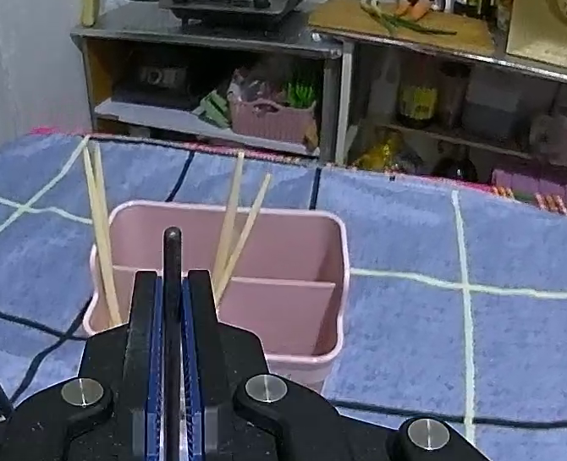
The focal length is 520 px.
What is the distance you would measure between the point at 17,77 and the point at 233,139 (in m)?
0.586

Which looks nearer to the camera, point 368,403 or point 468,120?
point 368,403

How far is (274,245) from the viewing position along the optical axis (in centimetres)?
34.8

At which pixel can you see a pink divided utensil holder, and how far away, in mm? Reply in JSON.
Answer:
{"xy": [295, 266], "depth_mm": 356}

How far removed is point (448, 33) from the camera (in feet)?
3.683

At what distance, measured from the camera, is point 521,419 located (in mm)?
357

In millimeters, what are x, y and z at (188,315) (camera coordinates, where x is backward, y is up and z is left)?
(-104, -18, 19)

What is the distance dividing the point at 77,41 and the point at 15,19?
0.244 metres

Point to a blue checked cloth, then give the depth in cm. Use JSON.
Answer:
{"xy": [465, 351], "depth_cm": 41.9}

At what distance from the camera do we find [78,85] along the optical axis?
1368 mm

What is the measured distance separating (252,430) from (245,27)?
1240 mm

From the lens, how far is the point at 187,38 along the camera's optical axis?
3.922 feet

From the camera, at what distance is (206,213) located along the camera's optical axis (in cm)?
33.8

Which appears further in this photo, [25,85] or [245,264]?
[25,85]

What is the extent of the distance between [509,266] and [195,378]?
1.611ft

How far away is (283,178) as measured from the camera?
604 mm

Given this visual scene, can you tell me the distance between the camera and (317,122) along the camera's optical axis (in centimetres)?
129.7

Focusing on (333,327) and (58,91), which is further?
(58,91)

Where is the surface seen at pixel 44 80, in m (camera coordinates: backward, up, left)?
(-1.235, 0.393, 0.627)
